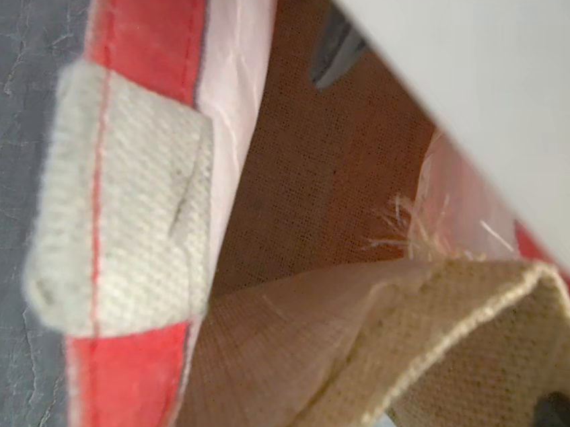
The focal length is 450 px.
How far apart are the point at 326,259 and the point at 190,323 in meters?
0.216

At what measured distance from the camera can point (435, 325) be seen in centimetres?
8.5

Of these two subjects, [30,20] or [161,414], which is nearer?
[161,414]

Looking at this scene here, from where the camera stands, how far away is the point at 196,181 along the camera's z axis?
8.9cm

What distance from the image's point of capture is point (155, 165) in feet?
0.270

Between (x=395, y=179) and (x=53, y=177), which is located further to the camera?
(x=395, y=179)

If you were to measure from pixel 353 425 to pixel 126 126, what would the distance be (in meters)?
0.059

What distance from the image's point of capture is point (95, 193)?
0.243 ft

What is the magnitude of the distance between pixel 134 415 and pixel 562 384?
7.9cm

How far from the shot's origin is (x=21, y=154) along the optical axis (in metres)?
0.315

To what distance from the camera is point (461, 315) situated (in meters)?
0.083

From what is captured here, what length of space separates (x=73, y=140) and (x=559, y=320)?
9.1cm

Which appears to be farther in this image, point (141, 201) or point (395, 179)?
point (395, 179)

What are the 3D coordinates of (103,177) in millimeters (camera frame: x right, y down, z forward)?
(-28, -6, 75)

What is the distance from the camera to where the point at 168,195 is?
0.084m

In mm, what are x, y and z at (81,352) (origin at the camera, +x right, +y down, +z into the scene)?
(-29, 18, 72)

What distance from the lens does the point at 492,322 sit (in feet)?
0.327

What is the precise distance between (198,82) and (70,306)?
44 millimetres

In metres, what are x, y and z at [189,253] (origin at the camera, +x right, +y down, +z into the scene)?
(-0.017, 0.006, 0.087)

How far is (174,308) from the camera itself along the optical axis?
85mm

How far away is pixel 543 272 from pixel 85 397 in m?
0.080
